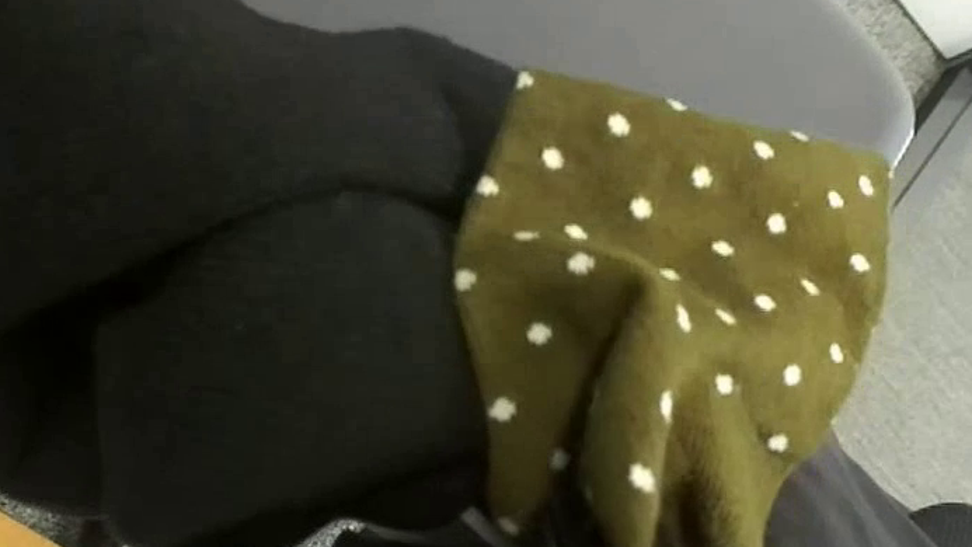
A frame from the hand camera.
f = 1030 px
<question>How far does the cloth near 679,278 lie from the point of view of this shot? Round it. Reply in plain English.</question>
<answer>About 0.17 m.</answer>
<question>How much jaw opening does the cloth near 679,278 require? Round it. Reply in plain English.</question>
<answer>My estimate is 0.07 m.</answer>
